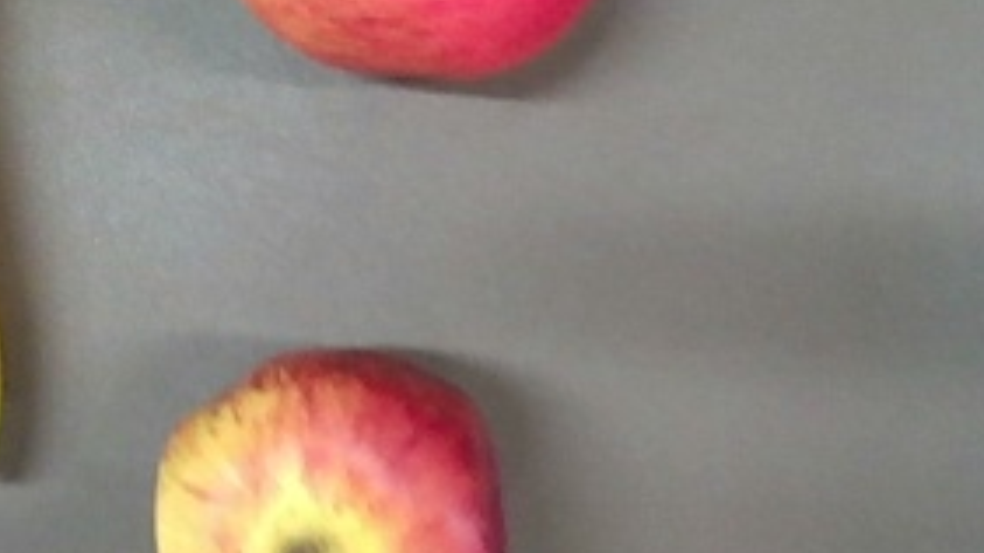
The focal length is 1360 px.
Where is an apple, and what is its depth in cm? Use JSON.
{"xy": [334, 551], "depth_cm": 24.1}
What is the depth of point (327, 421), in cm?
24.1
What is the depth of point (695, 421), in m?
0.298
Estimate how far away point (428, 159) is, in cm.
29.2
